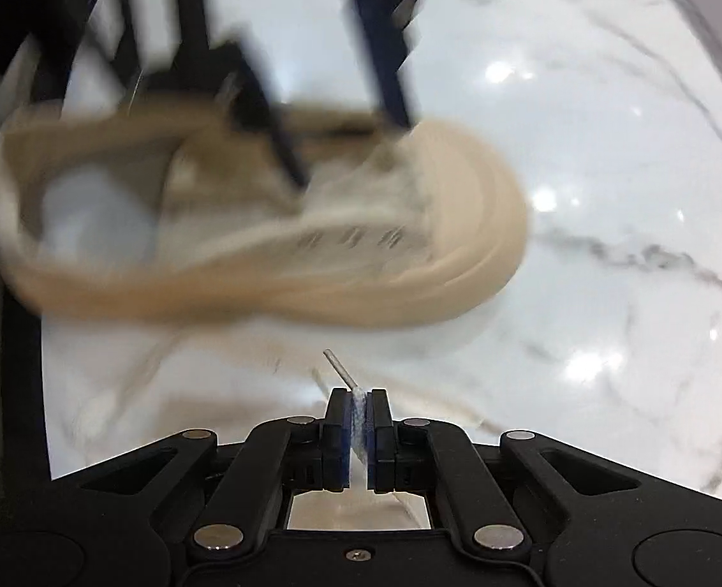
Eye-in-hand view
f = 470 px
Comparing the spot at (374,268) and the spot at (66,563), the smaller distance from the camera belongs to the spot at (66,563).
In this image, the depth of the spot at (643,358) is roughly 25.6cm.
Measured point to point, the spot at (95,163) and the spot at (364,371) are 16.9cm apart.
